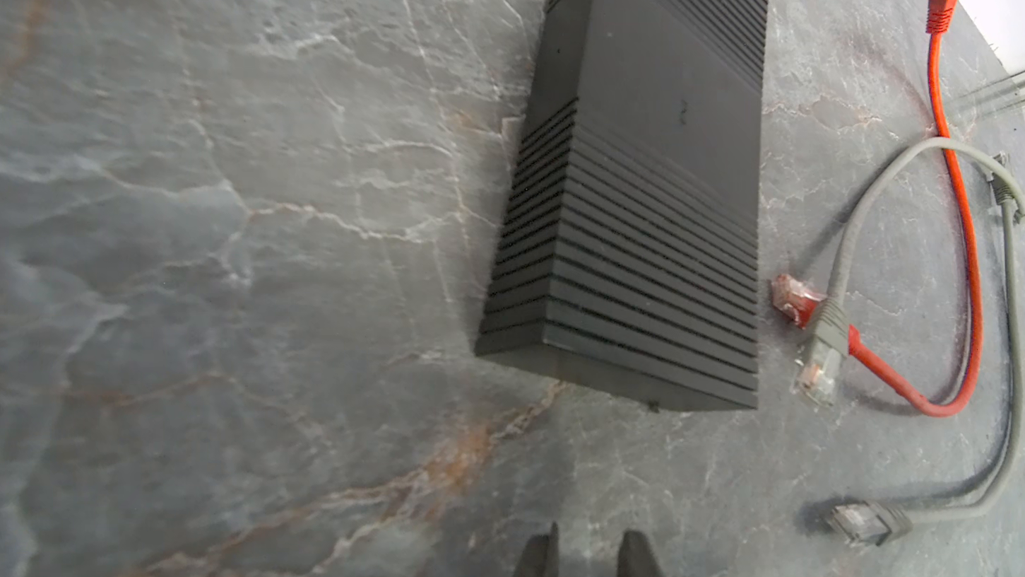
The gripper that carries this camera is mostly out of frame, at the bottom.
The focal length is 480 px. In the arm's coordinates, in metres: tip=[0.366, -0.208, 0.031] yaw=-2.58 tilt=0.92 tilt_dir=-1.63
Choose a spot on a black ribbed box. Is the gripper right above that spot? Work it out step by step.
Black ribbed box: pixel (624, 283)
Where the gripper would land: (527, 550)
Gap right in the picture ≈ 0.004 m
Gap up in the picture ≈ 0.052 m
Picture right, in the arm's axes = (cos(yaw), sin(yaw)) = (cos(-2.58), sin(-2.58)) = (-0.846, -0.533)
Picture up, in the arm's axes = (-sin(yaw), cos(yaw)) = (0.533, -0.846)
Move = gap right × picture right + gap up × picture up = 0.004 × (-0.846, -0.533) + 0.052 × (0.533, -0.846) = (0.024, -0.046) m
Target = tip + move = (0.366, -0.208) + (0.024, -0.046) = (0.390, -0.254) m
Length of the move = √(0.024² + (-0.046)²) = 0.052 m
Lined up (within 0.02 m)? 0.052 ≥ 0.02, so no
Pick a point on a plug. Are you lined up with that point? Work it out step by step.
Plug: pixel (944, 6)
Where the gripper would land: (527, 550)
Gap right in the picture ≈ 0.275 m
Gap up in the picture ≈ 0.259 m
Picture right, in the arm's axes = (cos(yaw), sin(yaw)) = (cos(-2.58), sin(-2.58)) = (-0.846, -0.533)
Picture up, in the arm's axes = (-sin(yaw), cos(yaw)) = (0.533, -0.846)
Move = gap right × picture right + gap up × picture up = 0.275 × (-0.846, -0.533) + 0.259 × (0.533, -0.846) = (-0.095, -0.366) m
Target = tip + move = (0.366, -0.208) + (-0.095, -0.366) = (0.271, -0.574) m
Length of the move = √((-0.095)² + (-0.366)²) = 0.378 m
Lined up (within 0.02 m)? 0.378 ≥ 0.02, so no
